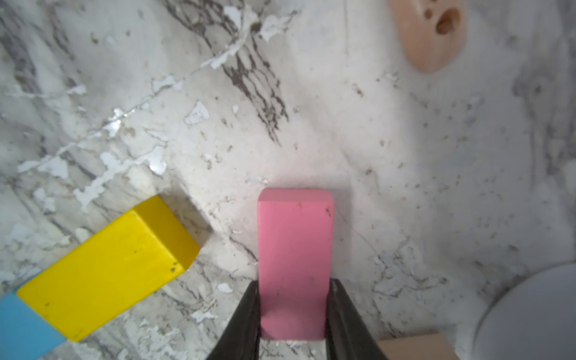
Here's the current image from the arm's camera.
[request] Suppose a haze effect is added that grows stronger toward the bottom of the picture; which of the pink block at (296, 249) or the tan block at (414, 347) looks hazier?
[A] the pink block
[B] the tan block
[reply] B
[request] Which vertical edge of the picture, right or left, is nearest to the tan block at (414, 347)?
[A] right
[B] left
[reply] A
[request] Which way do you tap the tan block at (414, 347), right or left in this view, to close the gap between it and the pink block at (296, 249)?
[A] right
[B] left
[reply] B
